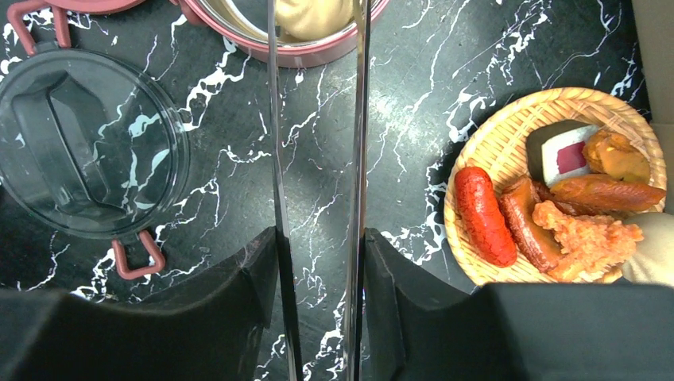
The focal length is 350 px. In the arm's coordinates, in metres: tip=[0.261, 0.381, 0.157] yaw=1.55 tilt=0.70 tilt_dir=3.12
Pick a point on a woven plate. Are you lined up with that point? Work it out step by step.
Woven plate: at (494, 152)
Where the gripper would land if it went straight down: (326, 185)
Gap right in the picture ≈ 0.131 m
Gap up in the picture ≈ 0.028 m
Picture right, in the arm's axes = (cos(yaw), sin(yaw)) = (cos(1.55), sin(1.55)) = (0.021, 1.000)
Picture up, in the arm's axes = (-sin(yaw), cos(yaw)) = (-1.000, 0.021)
Move = gap right × picture right + gap up × picture up = 0.131 × (0.021, 1.000) + 0.028 × (-1.000, 0.021) = (-0.025, 0.132) m
Target = tip + move = (0.261, 0.381) + (-0.025, 0.132) = (0.236, 0.513) m
Length of the move = √((-0.025)² + 0.132²) = 0.134 m
Lined up (within 0.02 m)? 0.134 ≥ 0.02, so no
